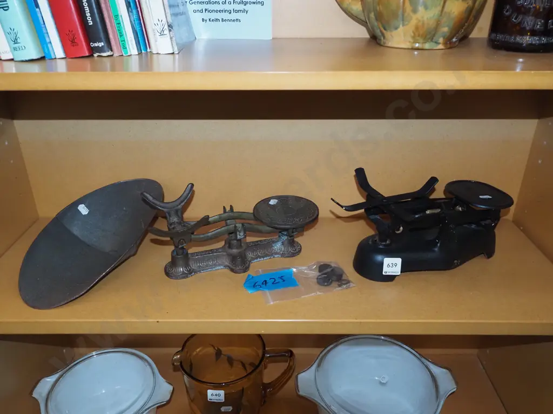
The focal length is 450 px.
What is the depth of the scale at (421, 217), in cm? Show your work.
Opposite edges: (331, 199), (500, 218)
Real size ≈ 26.2 cm
Apparent size = √((500 - 331)² + (218 - 199)²) = 170 px
Depth = focal length × real size / apparent size = 450 × 26.2 / 170 = 69.4 cm
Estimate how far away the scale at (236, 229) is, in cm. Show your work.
Opposite edges: (148, 230), (319, 214)
Real size ≈ 26.4 cm
Apparent size = √((319 - 148)² + (230 - 214)²) = 172 px
Depth = focal length × real size / apparent size = 450 × 26.4 / 172 = 69.1 cm
